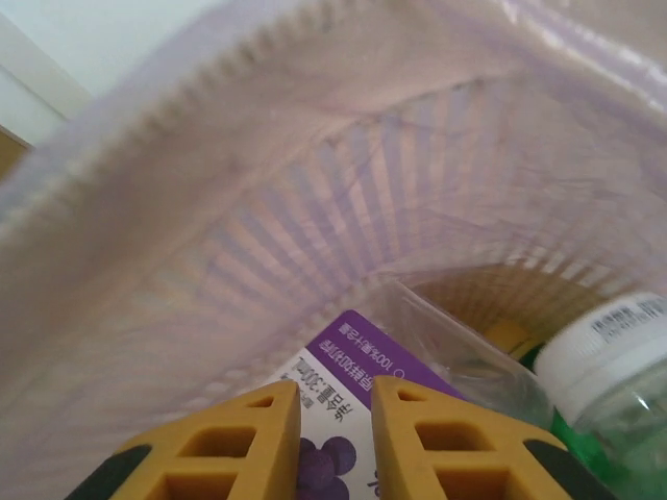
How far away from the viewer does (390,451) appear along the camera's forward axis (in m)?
0.065

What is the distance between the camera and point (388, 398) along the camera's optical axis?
78mm

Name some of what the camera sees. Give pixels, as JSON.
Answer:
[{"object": "purple-labelled bottle", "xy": [354, 355]}]

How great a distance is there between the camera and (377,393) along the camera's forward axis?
0.272 ft

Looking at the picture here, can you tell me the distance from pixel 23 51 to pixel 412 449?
355mm

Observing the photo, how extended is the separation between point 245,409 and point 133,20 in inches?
13.08

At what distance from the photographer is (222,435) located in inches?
2.81

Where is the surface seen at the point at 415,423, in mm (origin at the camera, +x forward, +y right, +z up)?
(69, 15, -30)

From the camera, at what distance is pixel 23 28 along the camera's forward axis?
0.888 feet

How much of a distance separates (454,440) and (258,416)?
0.116 feet

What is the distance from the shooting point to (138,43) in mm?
318

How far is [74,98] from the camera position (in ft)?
1.059

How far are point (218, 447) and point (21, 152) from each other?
0.361 meters

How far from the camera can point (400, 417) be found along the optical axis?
7.1 cm

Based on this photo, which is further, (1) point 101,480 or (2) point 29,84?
(2) point 29,84

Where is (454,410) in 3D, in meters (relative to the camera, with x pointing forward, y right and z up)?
(0.073, 0.023, -0.029)

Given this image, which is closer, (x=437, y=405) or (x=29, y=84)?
(x=437, y=405)
